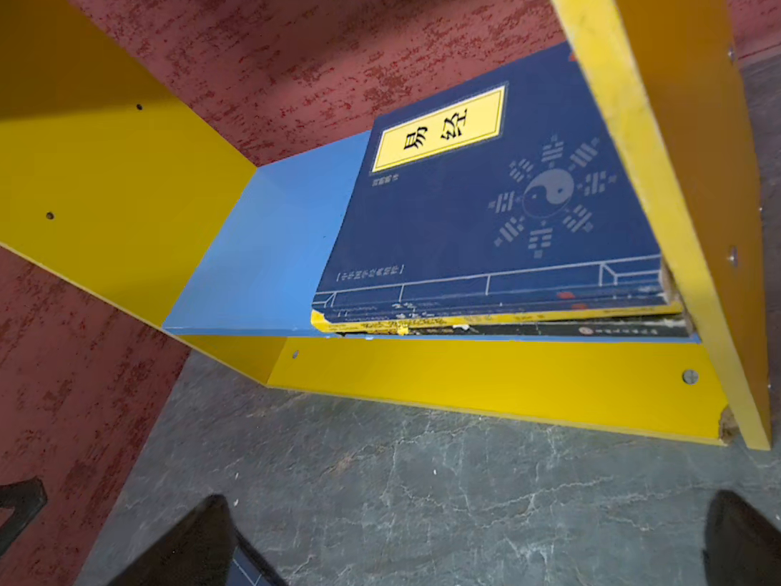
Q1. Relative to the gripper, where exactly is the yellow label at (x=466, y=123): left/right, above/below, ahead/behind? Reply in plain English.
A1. That's 0.6 cm right, 2.6 cm up and 20.4 cm forward.

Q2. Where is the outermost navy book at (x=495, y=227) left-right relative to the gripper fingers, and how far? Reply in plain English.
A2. Estimate: 1.8 cm right.

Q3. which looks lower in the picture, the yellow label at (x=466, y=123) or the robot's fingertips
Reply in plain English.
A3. In the picture, the robot's fingertips appear lower than the yellow label at (x=466, y=123).

